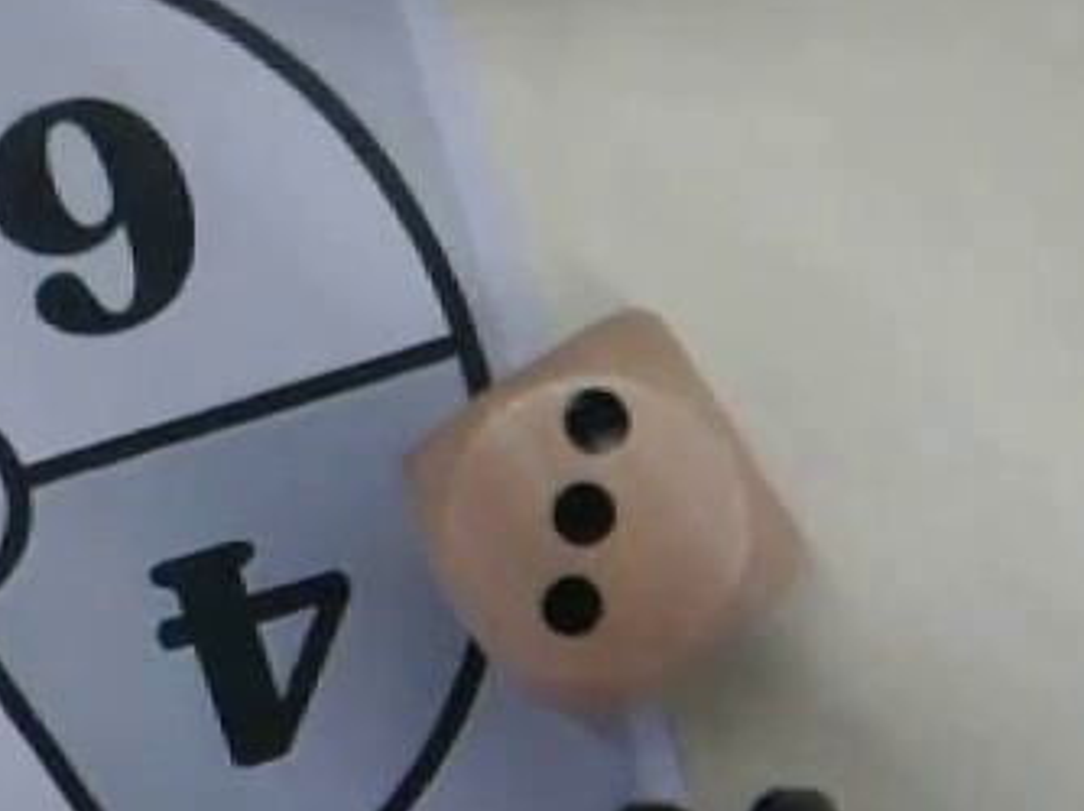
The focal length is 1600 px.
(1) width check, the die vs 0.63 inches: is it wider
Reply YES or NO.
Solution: YES
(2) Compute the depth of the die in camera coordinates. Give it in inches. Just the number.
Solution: 5.4
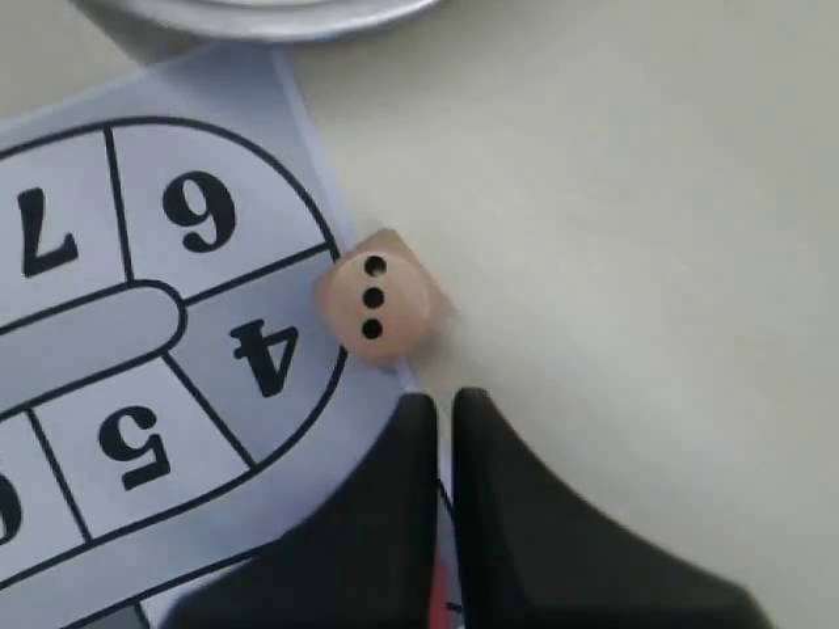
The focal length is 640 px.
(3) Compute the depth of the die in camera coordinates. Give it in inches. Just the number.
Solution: 6.5
